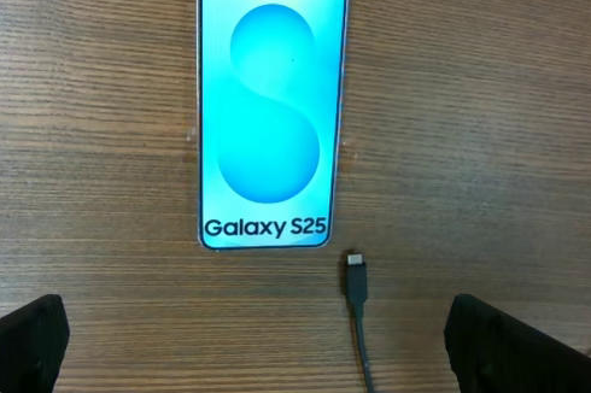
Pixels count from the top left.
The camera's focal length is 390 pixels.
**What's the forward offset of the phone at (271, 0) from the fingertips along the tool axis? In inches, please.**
5.0 in

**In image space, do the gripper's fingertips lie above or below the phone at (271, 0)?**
below

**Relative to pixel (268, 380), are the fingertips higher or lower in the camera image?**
higher

